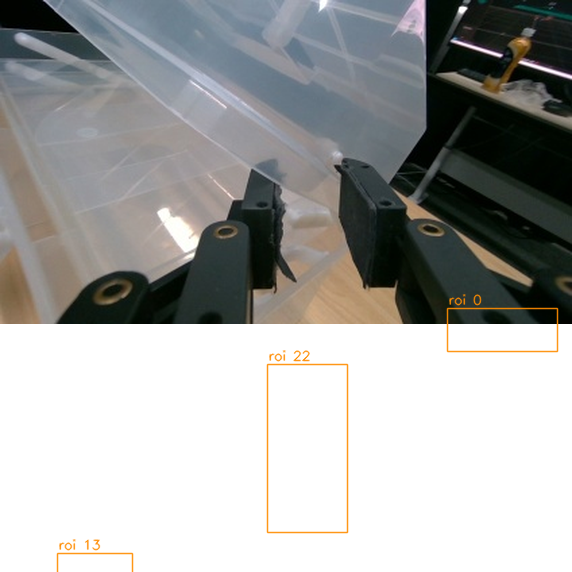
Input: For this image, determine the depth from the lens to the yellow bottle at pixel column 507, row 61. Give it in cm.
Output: 103.7 cm
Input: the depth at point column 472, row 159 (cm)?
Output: 148.0 cm
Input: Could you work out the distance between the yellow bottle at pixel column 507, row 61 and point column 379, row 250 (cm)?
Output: 128.9 cm
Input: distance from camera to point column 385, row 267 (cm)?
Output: 7.6 cm
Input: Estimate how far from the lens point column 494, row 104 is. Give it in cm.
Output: 92.3 cm
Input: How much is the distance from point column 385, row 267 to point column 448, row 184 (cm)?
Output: 215.8 cm
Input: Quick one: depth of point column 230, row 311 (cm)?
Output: 4.8 cm
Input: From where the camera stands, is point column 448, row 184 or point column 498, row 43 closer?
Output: Point column 498, row 43
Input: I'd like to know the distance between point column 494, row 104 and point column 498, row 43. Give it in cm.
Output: 54.9 cm
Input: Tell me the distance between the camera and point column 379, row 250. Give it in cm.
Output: 7.5 cm
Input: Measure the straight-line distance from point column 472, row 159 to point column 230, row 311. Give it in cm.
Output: 172.5 cm
